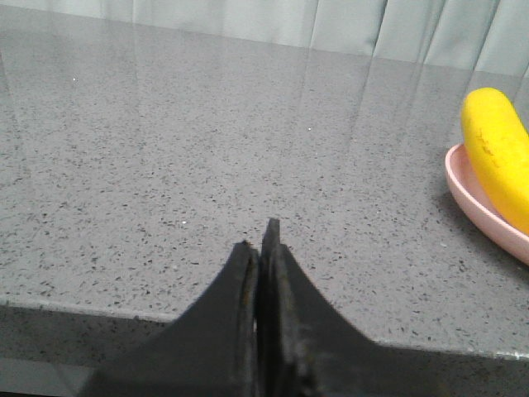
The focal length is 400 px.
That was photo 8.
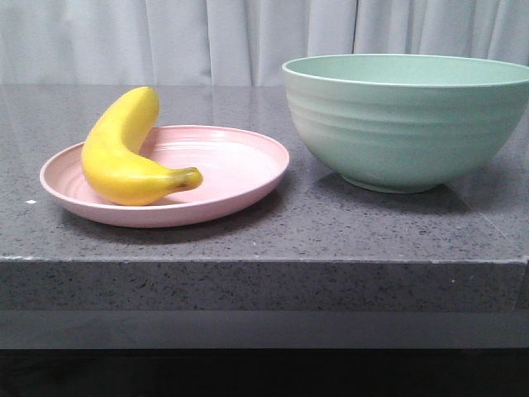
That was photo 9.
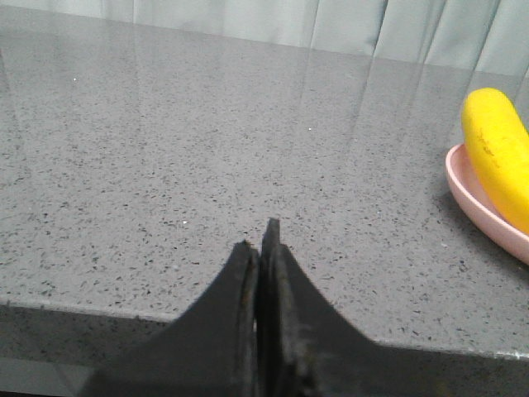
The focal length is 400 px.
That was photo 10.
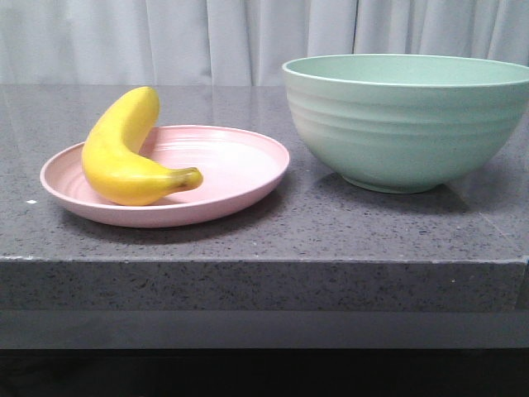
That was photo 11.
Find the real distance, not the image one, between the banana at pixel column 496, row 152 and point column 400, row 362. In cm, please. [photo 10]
25.0
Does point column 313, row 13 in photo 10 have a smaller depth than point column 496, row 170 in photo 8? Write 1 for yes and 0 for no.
0
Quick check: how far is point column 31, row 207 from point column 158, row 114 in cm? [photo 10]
16.7
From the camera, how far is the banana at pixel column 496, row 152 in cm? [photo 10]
27.3
